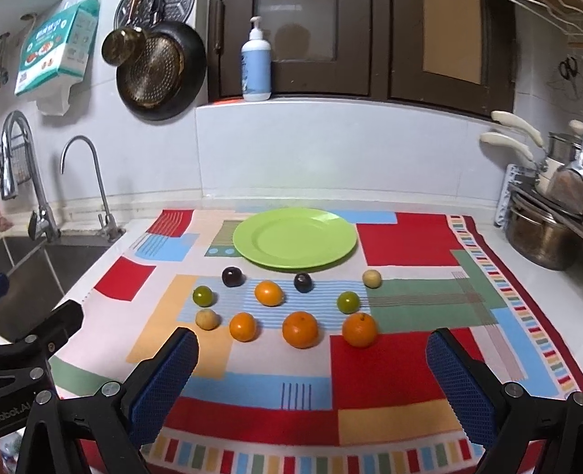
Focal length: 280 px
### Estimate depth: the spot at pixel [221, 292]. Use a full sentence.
The distance between the camera and the spot at pixel [221, 292] comes out to 38.3 cm.

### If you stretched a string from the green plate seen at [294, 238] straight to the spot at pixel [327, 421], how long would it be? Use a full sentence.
The distance separating the green plate seen at [294, 238] and the spot at pixel [327, 421] is roughly 34.0 cm.

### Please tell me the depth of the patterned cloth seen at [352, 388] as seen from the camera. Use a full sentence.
Relative to the camera, the patterned cloth seen at [352, 388] sits at a depth of 24.3 cm.

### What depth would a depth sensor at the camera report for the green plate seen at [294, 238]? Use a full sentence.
The photo places the green plate seen at [294, 238] at a depth of 50.8 cm.

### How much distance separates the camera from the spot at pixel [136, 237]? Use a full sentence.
In camera coordinates, the spot at pixel [136, 237] has a depth of 53.7 cm.

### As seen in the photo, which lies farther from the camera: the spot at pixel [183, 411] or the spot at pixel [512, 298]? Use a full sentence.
Of the spot at pixel [183, 411] and the spot at pixel [512, 298], the one farther from the camera is the spot at pixel [512, 298].

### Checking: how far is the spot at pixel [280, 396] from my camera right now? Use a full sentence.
The distance between the camera and the spot at pixel [280, 396] comes out to 23.8 cm.

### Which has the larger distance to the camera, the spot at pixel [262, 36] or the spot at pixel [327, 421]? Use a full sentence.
Of the spot at pixel [262, 36] and the spot at pixel [327, 421], the camera is farther from the spot at pixel [262, 36].

